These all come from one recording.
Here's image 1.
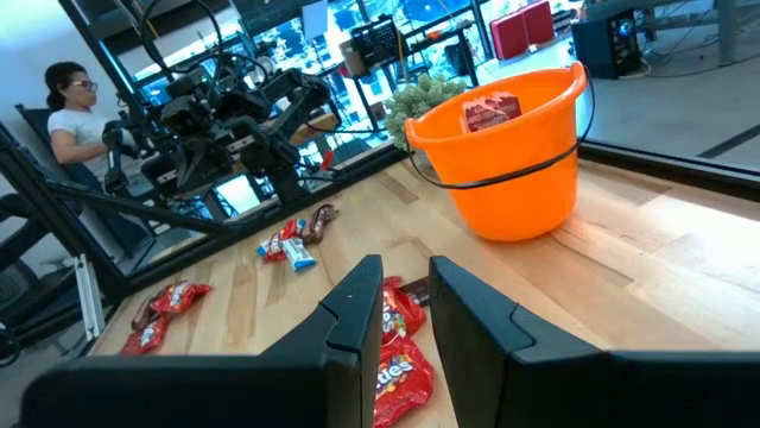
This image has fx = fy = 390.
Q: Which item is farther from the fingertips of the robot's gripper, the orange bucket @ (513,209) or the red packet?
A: the orange bucket
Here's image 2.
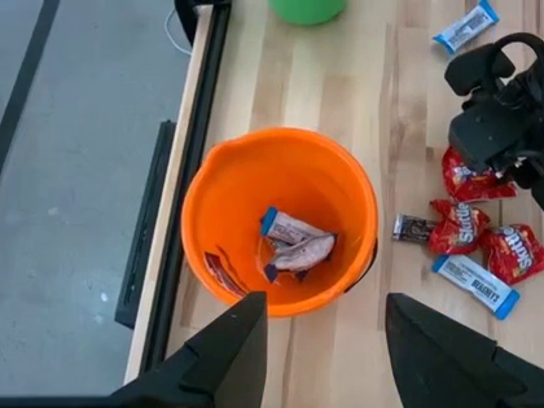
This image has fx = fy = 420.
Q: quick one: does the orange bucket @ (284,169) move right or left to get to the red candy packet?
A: right
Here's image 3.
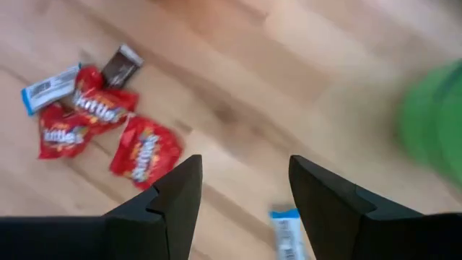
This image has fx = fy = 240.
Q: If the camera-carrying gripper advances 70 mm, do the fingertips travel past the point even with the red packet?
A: no
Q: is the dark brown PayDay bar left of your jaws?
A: yes
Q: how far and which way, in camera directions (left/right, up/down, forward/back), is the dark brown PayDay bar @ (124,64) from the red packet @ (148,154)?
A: 25 mm to the left, then 101 mm up, then 6 mm back
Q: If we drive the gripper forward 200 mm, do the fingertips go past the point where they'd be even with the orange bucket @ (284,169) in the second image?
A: no
